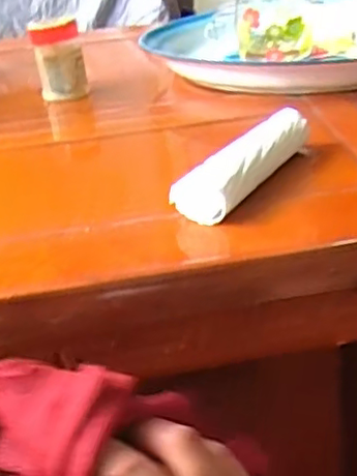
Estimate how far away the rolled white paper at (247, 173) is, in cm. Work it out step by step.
Edge pixels: (182, 215), (300, 111)
Physical span ≈ 9.8 cm
Apparent span = √((300 - 182)² + (215 - 111)²) = 157 px
Focal length ≈ 660 px
Depth = focal length · physical span / apparent span = 660 · 9.8 / 157 = 41.2 cm
